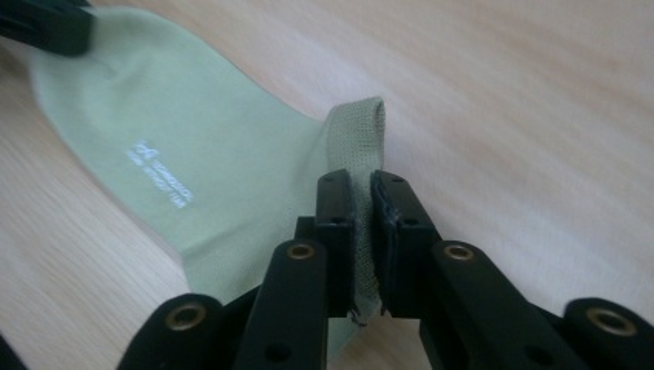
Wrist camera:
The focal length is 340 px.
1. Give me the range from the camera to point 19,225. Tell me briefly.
Approximately 14 cm.
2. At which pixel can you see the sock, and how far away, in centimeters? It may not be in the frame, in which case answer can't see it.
193,154, 14 cm
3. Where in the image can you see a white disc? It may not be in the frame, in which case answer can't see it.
can't see it
